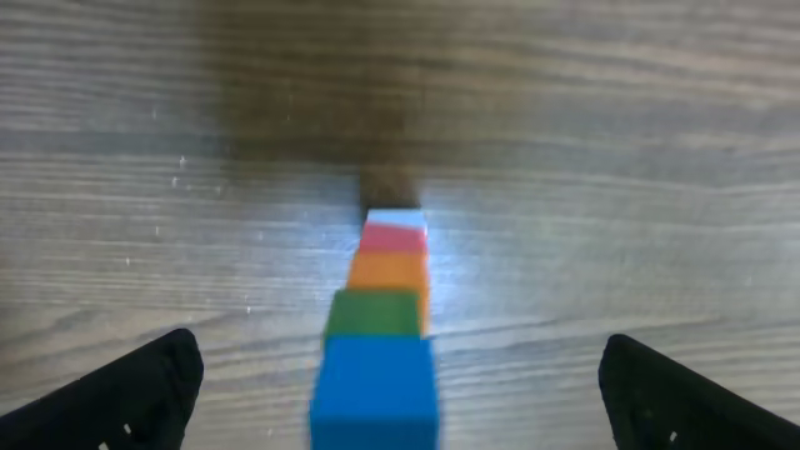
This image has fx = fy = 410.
Question: Would you say the orange cube at pixel (390, 271) is less than 0.09 meters from the gripper's fingertips? Reply YES or NO.
Answer: YES

Question: how far to the pale cube at pixel (399, 221) from the fingertips
[metres] No need to be exact.
Answer: Looks like 0.09 meters.

